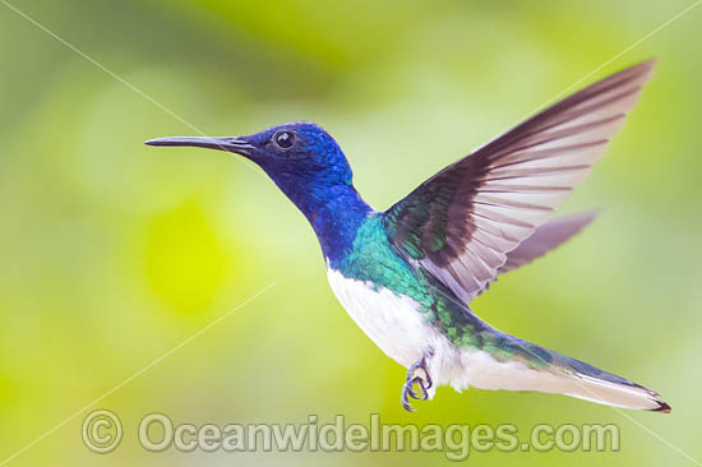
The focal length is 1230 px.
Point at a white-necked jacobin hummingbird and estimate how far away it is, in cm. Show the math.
Location: (456, 240)
Edge pixels: (149, 140), (666, 405)
Size in the image = sqrt((666 - 149)^2 + (405 - 140)^2) = 581 px
Real size: about 11.0 cm
Depth = focal length * real size / size in the image = 1230 * 11.0 / 581 = 23.3 cm
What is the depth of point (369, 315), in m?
0.227
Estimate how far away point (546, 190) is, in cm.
21.2
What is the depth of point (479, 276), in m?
0.233
